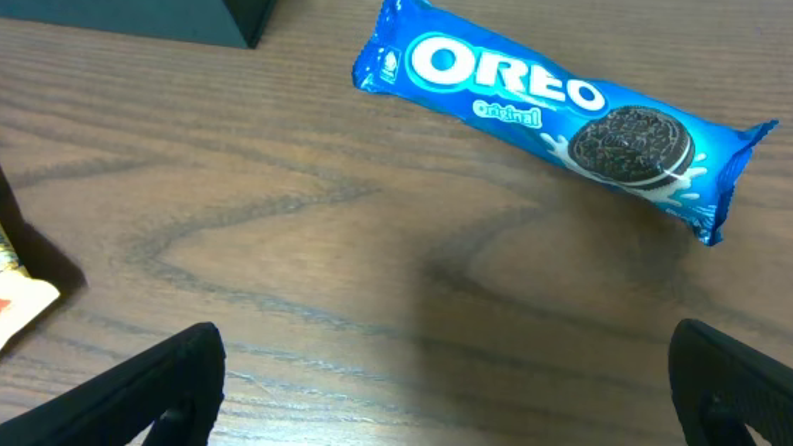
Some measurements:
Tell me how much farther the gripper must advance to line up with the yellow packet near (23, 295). approx. 0.078 m
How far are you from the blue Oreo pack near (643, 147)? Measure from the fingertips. approx. 0.133 m
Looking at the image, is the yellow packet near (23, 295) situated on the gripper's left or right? left
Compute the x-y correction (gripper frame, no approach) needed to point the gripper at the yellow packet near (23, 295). left by 0.171 m; down by 0.046 m
